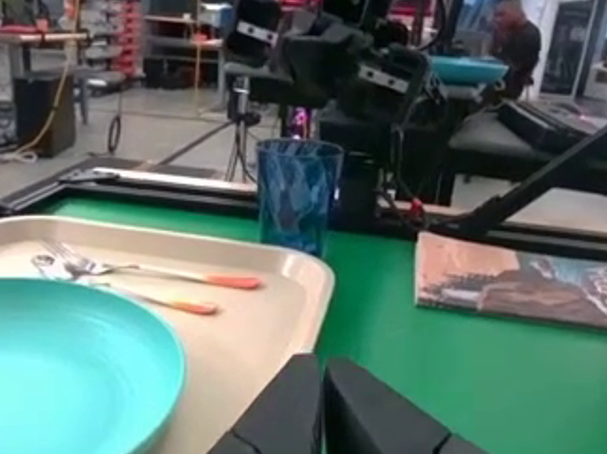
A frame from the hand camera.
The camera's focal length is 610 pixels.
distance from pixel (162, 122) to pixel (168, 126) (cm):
14.4
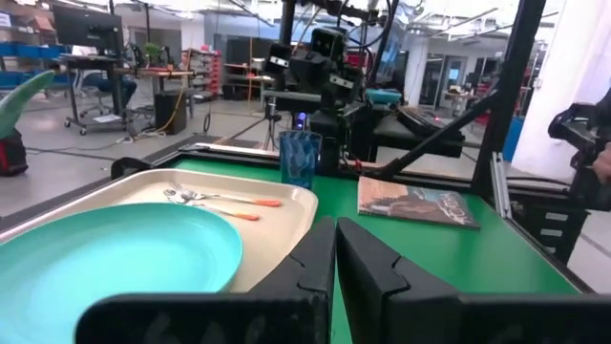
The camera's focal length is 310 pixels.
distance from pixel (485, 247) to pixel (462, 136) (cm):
59.9
